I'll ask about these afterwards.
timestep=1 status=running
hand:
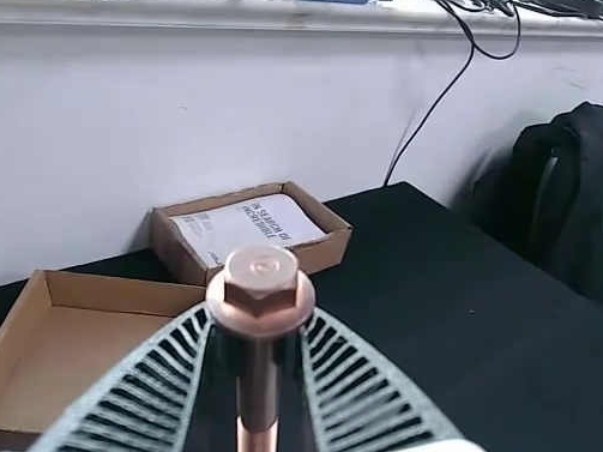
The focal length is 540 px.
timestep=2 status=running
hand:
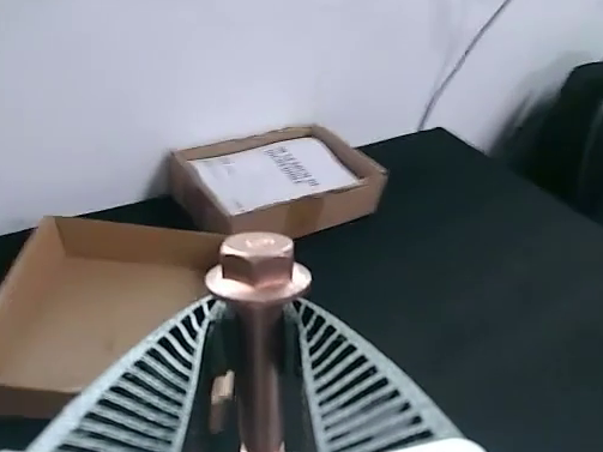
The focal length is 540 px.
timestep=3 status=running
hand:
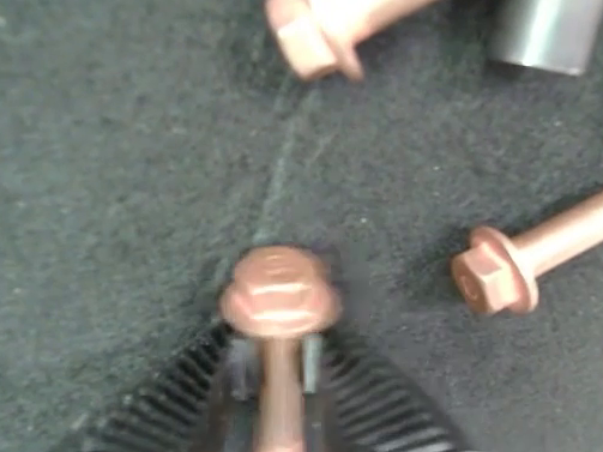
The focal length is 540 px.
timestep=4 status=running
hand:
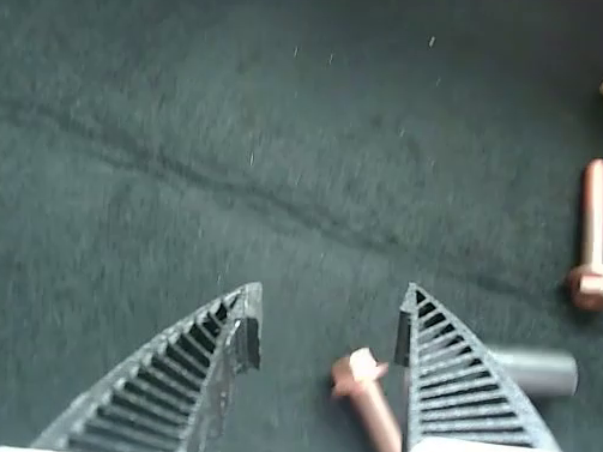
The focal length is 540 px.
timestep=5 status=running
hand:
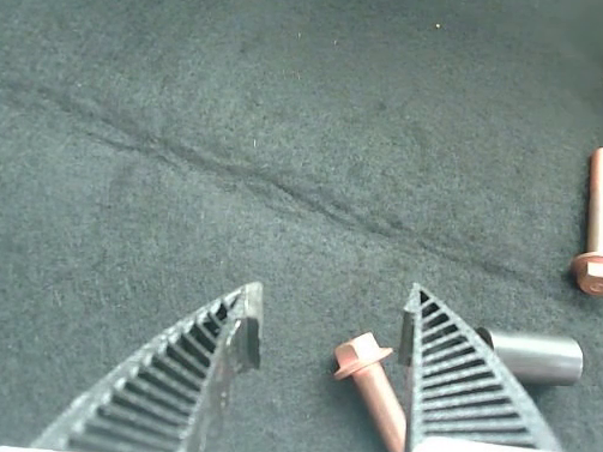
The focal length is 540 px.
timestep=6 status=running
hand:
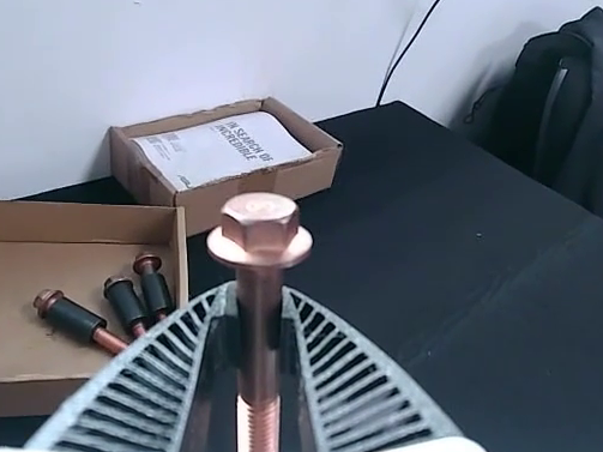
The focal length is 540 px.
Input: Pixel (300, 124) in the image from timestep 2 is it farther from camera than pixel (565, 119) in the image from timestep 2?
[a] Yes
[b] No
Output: [b] No
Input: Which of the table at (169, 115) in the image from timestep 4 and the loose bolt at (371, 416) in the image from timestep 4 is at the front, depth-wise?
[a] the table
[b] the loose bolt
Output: [b] the loose bolt
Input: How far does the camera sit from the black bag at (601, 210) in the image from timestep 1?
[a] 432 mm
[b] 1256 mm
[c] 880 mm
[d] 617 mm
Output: [c] 880 mm
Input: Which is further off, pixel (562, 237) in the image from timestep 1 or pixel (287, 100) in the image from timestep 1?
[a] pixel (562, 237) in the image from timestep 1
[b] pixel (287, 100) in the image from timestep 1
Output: [a] pixel (562, 237) in the image from timestep 1
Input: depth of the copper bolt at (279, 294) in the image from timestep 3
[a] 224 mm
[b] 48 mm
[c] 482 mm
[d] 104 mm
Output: [d] 104 mm
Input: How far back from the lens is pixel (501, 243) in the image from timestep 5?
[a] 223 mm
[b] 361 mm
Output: [a] 223 mm
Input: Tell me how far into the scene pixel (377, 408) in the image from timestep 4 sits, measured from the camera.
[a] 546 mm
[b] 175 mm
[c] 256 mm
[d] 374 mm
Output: [b] 175 mm
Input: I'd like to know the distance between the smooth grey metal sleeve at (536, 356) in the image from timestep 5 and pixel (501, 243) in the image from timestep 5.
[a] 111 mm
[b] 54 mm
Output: [b] 54 mm
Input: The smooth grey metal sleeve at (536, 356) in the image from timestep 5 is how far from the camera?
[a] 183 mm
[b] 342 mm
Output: [a] 183 mm
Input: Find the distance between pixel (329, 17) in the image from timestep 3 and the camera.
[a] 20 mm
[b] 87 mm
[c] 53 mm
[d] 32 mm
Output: [b] 87 mm
